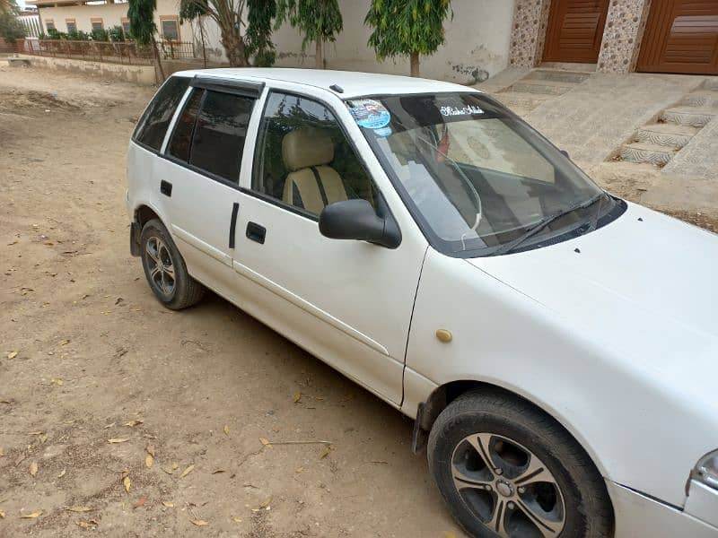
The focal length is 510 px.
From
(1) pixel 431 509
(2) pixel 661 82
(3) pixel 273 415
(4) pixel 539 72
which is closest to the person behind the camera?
(1) pixel 431 509

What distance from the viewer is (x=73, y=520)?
2285 millimetres

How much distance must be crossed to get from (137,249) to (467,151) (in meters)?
2.83

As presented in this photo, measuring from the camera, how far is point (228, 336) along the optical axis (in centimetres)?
376

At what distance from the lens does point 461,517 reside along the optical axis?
2197mm

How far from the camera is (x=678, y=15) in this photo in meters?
9.85

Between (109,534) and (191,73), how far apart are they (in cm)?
292

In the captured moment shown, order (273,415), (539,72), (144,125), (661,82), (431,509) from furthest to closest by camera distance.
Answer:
(539,72)
(661,82)
(144,125)
(273,415)
(431,509)

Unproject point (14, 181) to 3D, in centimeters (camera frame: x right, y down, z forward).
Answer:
(-488, -124, 720)

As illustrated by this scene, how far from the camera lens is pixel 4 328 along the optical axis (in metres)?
3.78

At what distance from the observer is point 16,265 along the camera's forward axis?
4805 millimetres

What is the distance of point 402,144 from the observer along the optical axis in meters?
2.46

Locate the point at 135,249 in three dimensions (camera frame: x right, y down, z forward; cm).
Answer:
(-184, -16, 418)

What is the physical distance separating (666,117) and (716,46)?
8.20 feet

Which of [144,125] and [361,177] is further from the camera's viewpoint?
[144,125]

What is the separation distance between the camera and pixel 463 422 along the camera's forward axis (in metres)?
2.04

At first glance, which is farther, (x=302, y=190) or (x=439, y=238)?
(x=302, y=190)

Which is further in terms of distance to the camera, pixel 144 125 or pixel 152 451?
pixel 144 125

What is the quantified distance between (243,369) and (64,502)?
49.5 inches

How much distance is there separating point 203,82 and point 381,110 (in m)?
1.54

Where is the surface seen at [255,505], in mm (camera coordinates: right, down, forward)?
(-488, 1112, 2389)

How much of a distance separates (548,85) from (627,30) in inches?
68.7

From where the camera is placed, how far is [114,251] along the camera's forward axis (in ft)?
17.2
